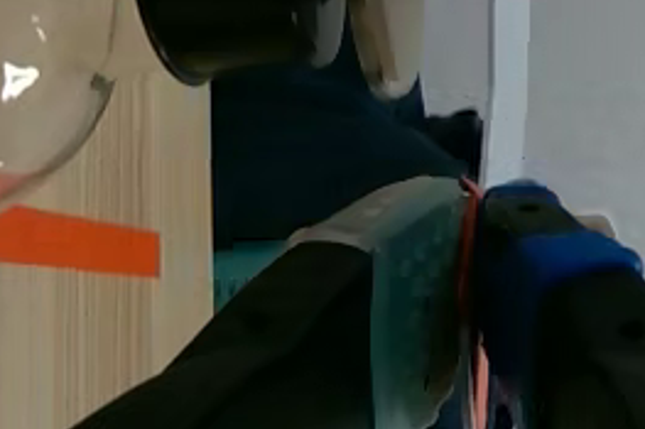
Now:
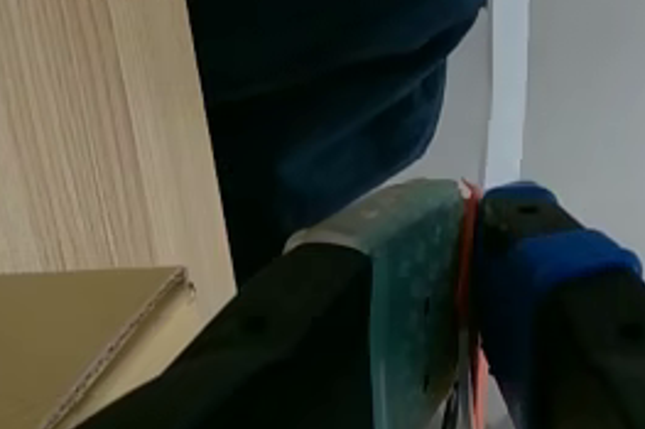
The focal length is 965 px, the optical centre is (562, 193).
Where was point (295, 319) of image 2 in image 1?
on the gripper
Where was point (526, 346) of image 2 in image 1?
on the gripper
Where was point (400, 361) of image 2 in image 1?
on the gripper
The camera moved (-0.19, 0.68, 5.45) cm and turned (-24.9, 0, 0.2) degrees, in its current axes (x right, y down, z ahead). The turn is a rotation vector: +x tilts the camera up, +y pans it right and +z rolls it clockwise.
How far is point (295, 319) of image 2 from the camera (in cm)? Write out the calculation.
Match in image 1: it moves with the camera, so can't triangulate
Estimated depth: about 8.7 cm
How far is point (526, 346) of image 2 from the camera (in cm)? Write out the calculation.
Match in image 1: it moves with the camera, so can't triangulate
Estimated depth: about 10.3 cm
